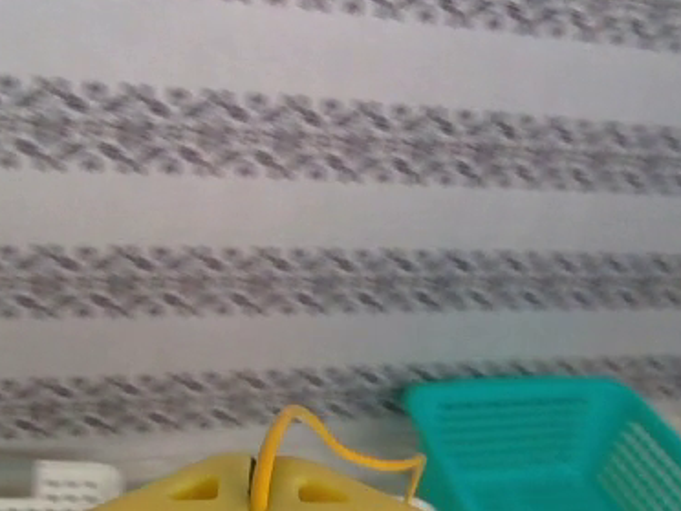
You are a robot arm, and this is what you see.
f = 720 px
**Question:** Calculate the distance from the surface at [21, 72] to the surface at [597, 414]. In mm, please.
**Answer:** 644

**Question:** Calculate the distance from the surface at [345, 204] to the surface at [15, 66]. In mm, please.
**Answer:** 282

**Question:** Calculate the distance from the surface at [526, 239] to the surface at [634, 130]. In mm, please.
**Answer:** 134

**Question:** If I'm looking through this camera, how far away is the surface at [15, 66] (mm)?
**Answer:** 461

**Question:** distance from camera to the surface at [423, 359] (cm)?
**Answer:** 74.3

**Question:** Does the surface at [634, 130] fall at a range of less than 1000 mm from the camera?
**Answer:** yep

